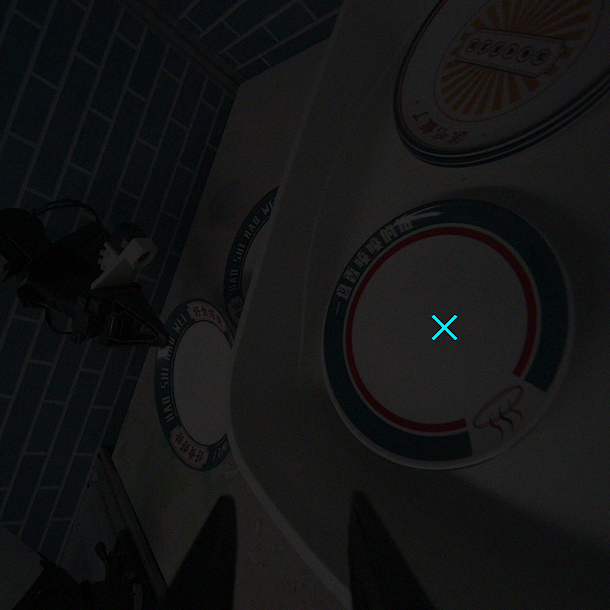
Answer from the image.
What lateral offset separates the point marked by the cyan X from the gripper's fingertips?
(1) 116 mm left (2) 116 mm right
(2)
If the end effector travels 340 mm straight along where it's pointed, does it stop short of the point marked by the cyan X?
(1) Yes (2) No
(2)
